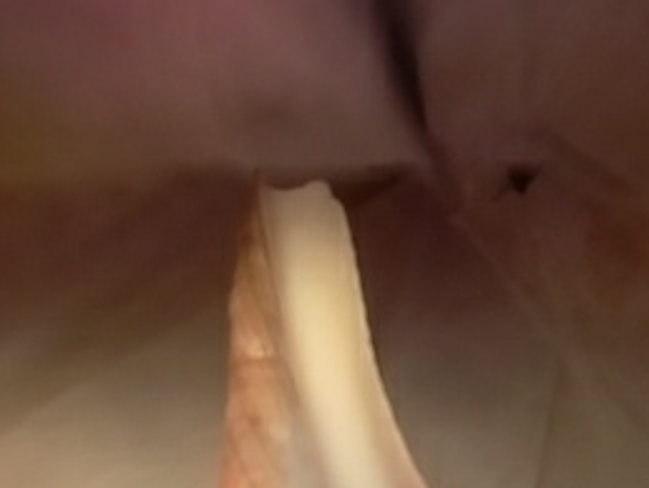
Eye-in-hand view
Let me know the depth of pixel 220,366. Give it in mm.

143 mm.

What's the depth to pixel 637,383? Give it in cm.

13.6 cm.

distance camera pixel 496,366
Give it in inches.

5.5 in.

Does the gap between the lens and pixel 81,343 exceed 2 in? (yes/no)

Yes.

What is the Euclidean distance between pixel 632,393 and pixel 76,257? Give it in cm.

9.8 cm.

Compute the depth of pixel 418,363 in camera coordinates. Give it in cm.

14.0 cm.

